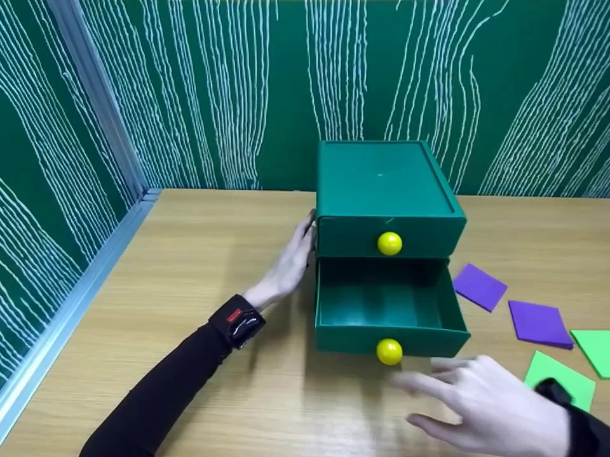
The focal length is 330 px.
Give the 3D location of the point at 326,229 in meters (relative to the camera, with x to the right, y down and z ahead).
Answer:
(0.028, 0.002, 0.435)

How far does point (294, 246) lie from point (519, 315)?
1.314 feet

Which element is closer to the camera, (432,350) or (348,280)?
(432,350)

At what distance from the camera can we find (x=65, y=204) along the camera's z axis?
0.662 metres

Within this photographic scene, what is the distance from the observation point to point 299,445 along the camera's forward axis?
428mm

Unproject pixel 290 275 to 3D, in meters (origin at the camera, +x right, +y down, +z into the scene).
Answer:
(-0.020, 0.063, 0.454)

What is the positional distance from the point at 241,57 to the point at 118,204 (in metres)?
0.483

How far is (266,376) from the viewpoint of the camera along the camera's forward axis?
494mm

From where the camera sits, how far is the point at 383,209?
43.2 cm

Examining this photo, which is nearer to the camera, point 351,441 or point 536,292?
point 351,441

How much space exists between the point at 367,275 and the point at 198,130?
524 millimetres

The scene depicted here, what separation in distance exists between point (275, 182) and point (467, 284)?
501 mm

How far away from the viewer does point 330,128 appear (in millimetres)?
749

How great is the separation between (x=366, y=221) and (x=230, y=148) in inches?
19.42

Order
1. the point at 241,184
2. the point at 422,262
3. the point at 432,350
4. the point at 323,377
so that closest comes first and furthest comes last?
the point at 432,350
the point at 323,377
the point at 422,262
the point at 241,184

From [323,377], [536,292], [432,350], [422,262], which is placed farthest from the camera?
[536,292]

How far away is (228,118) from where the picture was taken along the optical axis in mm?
754

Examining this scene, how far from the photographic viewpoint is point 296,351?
52.0 cm

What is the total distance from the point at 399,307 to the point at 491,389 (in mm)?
178

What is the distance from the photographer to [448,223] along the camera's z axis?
1.407 feet

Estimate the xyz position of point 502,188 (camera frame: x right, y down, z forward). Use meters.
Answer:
(0.490, -0.100, 0.843)

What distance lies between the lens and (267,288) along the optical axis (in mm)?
453
